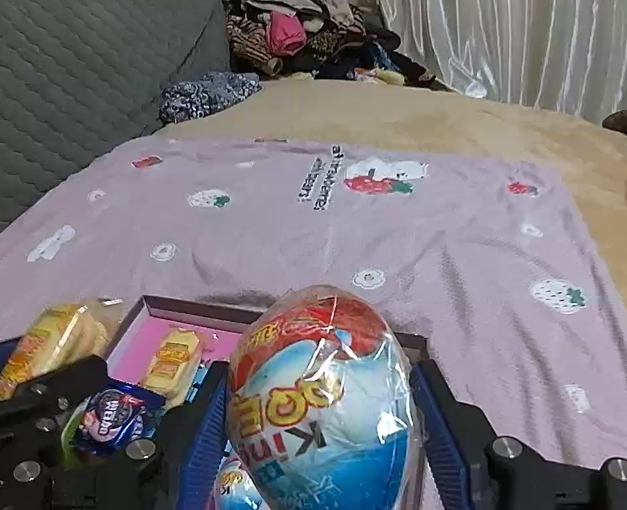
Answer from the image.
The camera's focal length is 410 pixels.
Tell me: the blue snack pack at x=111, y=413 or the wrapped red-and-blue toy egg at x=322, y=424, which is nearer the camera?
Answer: The wrapped red-and-blue toy egg
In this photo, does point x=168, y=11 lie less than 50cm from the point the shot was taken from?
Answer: No
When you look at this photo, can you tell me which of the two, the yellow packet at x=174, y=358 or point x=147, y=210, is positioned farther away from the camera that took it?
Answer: Point x=147, y=210
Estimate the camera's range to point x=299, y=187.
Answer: ~66.3cm
